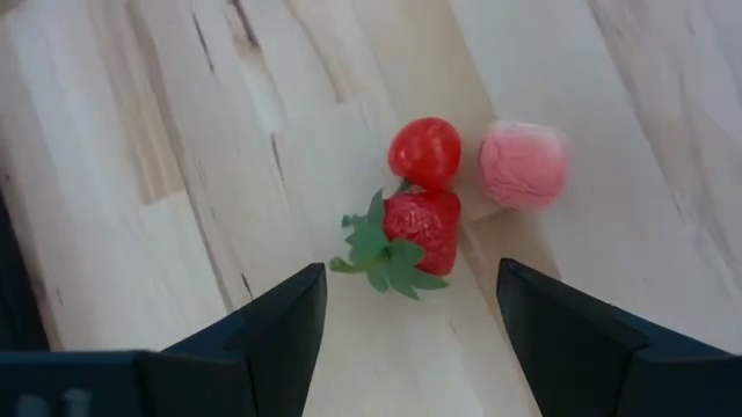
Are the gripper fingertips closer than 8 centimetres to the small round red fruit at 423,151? yes
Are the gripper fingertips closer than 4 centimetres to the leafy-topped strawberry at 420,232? yes
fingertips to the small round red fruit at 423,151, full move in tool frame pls right by 0.6 centimetres / up by 3.3 centimetres / forward by 2.4 centimetres
